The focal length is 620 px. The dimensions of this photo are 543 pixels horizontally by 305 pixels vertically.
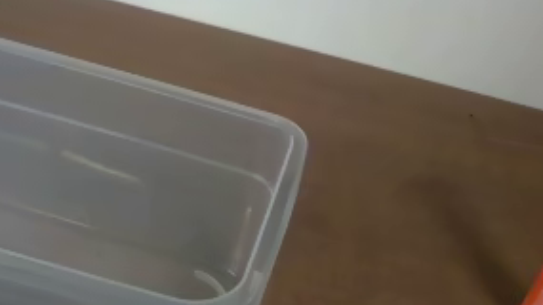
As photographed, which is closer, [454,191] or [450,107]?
[454,191]

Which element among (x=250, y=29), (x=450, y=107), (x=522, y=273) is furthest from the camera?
(x=250, y=29)

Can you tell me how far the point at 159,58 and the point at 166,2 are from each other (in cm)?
11.4

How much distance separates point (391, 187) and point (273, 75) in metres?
0.170

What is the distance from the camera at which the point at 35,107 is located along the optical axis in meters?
0.311

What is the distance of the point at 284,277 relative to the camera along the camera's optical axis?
35.0 centimetres

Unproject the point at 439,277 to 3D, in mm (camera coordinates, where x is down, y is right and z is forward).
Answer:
(74, 101, 373)

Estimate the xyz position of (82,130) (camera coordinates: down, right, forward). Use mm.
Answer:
(-11, -94, 312)

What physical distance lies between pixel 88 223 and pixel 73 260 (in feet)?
0.070

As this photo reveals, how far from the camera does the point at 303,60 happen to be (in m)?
0.597

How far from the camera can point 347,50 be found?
0.617 metres

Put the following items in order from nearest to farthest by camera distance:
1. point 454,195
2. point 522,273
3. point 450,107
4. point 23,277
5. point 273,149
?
point 23,277 → point 273,149 → point 522,273 → point 454,195 → point 450,107

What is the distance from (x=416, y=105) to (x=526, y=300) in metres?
0.250

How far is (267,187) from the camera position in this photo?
11.63 inches

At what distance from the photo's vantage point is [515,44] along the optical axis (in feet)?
1.899

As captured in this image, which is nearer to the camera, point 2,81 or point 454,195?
point 2,81

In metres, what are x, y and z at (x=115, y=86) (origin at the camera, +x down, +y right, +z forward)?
(-0.032, -0.074, 0.296)

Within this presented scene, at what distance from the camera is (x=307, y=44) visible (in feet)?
2.046

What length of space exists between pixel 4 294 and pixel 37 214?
143mm

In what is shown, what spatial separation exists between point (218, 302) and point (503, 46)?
0.473 m

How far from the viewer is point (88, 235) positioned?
34.9 centimetres

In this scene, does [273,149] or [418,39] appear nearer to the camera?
[273,149]

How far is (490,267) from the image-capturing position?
0.388m
